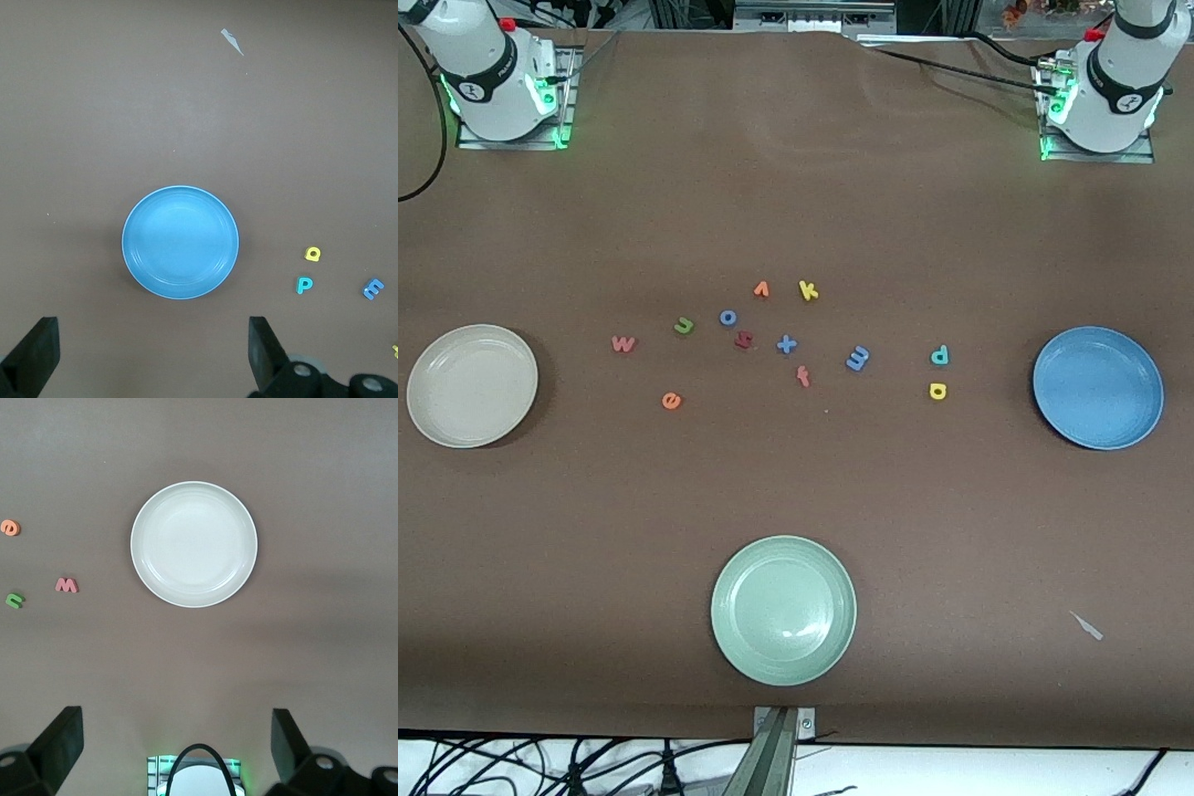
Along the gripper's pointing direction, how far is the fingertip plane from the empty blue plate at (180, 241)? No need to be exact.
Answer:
0.40 metres
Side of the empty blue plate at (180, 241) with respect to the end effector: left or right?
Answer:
Right
